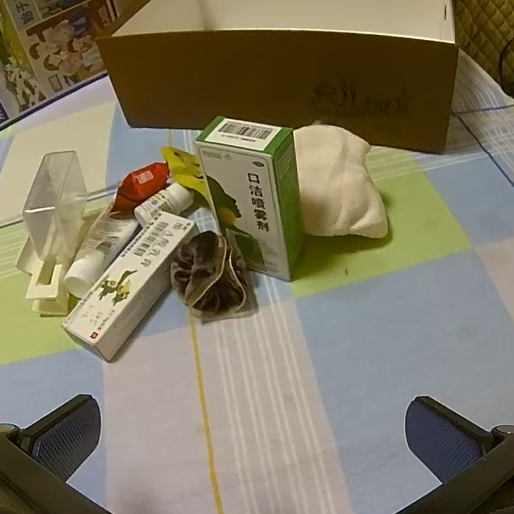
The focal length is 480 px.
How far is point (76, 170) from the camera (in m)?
0.383
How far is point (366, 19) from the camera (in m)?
0.542
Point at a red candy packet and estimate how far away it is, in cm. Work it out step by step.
Position in the image: (142, 183)
Edge pixels: (111, 206), (167, 165)
Size in pixels = √((167 - 111)² + (206 - 165)²) = 69 px
Real size ≈ 6.1 cm
Depth = focal length · real size / size in pixels = 480 · 6.1 / 69 = 42.4 cm
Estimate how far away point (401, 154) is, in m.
0.421
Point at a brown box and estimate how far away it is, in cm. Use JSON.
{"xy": [287, 39], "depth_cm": 36.2}
